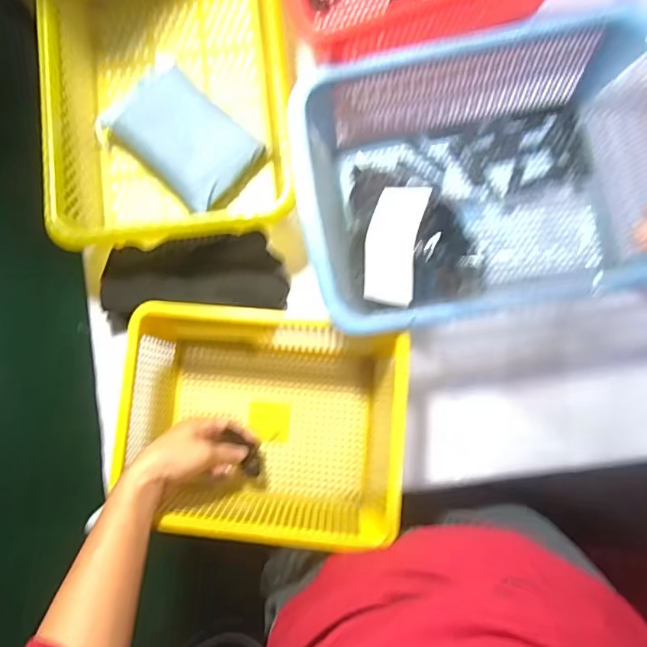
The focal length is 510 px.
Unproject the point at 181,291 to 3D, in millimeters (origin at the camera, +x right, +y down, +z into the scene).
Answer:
(-155, -34, 544)

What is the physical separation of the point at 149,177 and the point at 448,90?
1.133ft

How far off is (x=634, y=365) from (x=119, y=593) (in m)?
0.529

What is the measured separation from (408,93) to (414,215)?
15.4 centimetres

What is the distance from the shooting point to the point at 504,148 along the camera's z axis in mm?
592

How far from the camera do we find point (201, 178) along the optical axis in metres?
0.560

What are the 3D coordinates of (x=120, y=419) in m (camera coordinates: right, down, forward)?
(-0.192, 0.092, 0.463)

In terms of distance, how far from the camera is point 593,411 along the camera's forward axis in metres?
0.546

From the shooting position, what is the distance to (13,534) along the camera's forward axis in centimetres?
153.0

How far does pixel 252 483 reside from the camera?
0.530 metres

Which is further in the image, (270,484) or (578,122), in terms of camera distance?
(578,122)

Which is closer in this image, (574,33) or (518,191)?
(574,33)

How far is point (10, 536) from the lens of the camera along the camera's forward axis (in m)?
1.518

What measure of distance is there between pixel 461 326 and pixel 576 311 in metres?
0.118

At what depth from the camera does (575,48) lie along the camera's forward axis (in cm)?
53.5

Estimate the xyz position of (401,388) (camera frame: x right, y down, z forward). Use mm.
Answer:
(71, 62, 469)

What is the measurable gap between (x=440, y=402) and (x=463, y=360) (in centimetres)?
5.1

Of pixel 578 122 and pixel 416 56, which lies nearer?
pixel 416 56

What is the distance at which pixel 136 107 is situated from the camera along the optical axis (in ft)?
1.885

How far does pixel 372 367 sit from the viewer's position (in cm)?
54.9

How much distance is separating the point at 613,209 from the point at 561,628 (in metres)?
0.434
